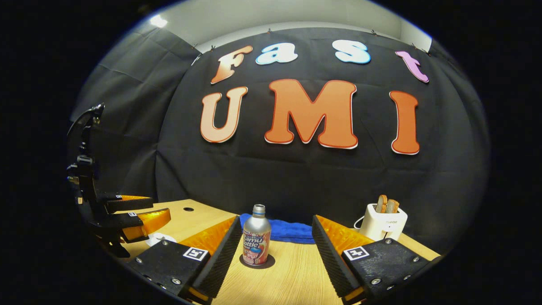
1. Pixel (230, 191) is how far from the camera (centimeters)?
64.4cm.
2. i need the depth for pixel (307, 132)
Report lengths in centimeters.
52.6cm.
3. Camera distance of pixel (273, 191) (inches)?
22.9in.
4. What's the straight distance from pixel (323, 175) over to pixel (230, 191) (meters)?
0.430m.
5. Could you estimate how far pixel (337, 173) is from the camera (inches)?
19.4in.
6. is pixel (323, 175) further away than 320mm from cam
Yes.
